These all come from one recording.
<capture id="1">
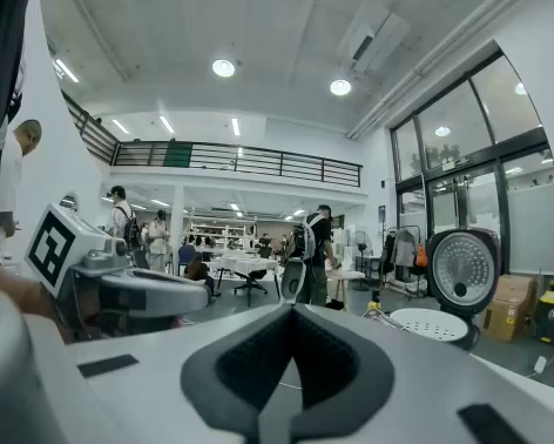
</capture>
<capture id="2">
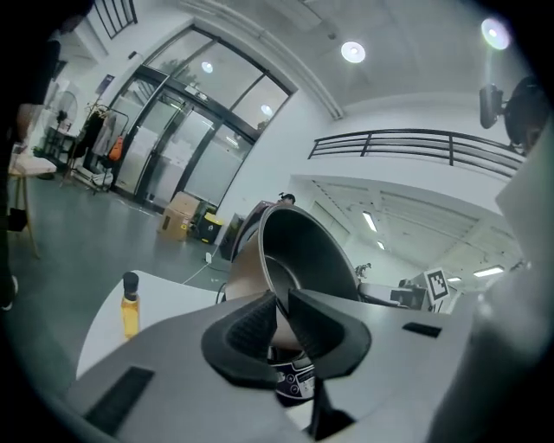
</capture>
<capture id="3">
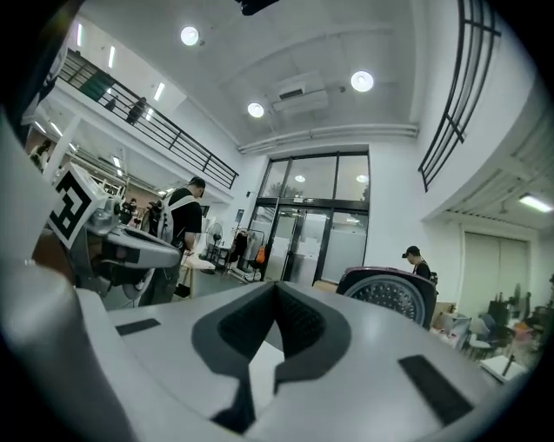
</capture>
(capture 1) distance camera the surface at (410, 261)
3.18 m
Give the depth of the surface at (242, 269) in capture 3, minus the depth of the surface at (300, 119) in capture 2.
1.14 m
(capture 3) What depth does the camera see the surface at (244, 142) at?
5.09 m
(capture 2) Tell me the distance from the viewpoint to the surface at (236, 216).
2.58 m
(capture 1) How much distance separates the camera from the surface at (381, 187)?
4.31 m
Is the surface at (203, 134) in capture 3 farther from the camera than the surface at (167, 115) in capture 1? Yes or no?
no
